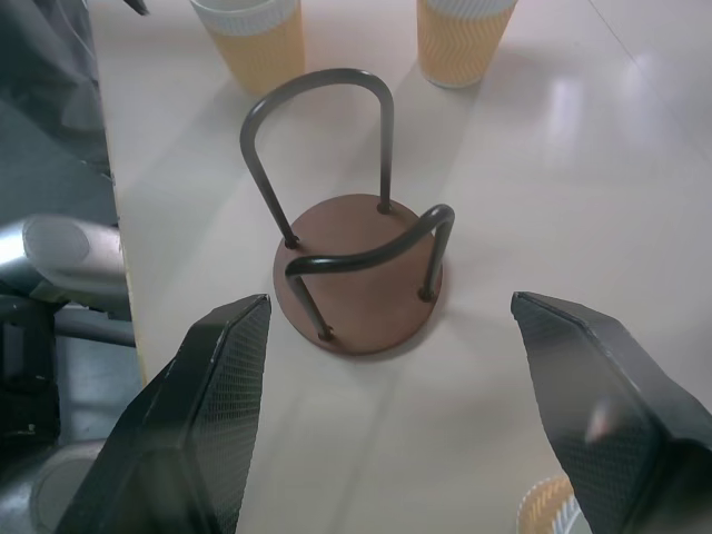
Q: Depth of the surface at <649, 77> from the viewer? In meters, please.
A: Its depth is about 0.318 m.
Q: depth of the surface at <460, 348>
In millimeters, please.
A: Maybe 257 mm.
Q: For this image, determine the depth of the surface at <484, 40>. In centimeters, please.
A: About 28.7 cm.
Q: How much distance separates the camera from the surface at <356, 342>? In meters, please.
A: That's 0.254 m.
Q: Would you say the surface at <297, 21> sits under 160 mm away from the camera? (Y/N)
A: N
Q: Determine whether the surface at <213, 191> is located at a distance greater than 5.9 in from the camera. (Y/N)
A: Y
